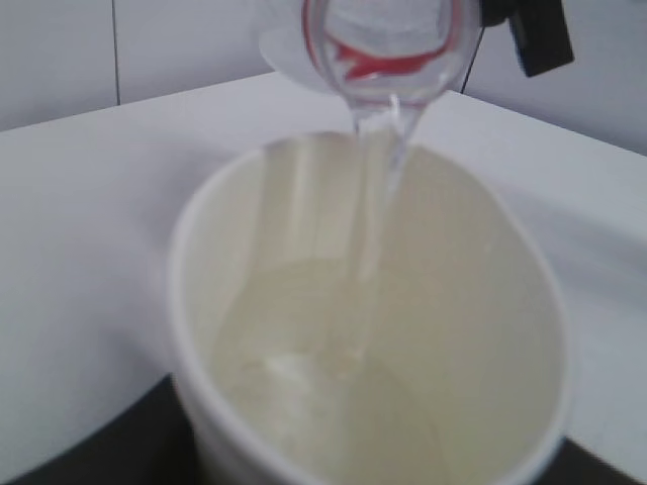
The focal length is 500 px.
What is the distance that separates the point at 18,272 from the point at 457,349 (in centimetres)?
21.2

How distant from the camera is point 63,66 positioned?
1.242 feet

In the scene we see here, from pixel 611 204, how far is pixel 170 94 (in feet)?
1.35

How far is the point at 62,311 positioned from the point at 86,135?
189 mm

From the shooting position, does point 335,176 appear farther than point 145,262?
No

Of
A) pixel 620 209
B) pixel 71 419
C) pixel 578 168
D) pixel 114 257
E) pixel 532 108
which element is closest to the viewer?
pixel 71 419

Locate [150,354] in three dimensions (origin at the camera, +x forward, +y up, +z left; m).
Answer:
(0.207, -0.053, 0.072)

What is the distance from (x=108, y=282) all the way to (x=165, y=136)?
178 millimetres

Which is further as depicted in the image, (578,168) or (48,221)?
(578,168)

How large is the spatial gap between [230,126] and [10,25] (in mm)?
167

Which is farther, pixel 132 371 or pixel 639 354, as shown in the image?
pixel 639 354

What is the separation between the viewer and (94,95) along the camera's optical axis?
411mm

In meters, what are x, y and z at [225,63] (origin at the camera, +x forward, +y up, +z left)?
(0.524, 0.171, 0.103)

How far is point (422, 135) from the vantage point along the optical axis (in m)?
0.50

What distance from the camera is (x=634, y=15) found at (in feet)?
1.78

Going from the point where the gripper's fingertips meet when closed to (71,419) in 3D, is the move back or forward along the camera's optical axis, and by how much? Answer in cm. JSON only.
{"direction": "forward", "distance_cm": 5.6}

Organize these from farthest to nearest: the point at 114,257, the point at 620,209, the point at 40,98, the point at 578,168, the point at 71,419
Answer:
the point at 578,168 > the point at 620,209 > the point at 40,98 > the point at 114,257 > the point at 71,419

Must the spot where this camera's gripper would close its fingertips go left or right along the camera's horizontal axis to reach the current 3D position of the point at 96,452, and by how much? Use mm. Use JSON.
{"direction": "left", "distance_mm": 34}

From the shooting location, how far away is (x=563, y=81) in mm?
604

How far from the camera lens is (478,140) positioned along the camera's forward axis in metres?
0.52

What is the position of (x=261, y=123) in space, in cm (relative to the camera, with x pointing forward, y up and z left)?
(44.7, 9.2, 5.6)

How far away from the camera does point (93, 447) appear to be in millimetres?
72

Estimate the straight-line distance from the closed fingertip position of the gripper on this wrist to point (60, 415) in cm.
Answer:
11.6

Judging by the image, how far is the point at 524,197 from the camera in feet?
1.36

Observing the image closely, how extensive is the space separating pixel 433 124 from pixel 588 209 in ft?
0.61

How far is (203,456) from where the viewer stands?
94 mm

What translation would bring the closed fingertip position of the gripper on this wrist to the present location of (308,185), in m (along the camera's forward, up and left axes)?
(-0.002, 0.041, 0.006)
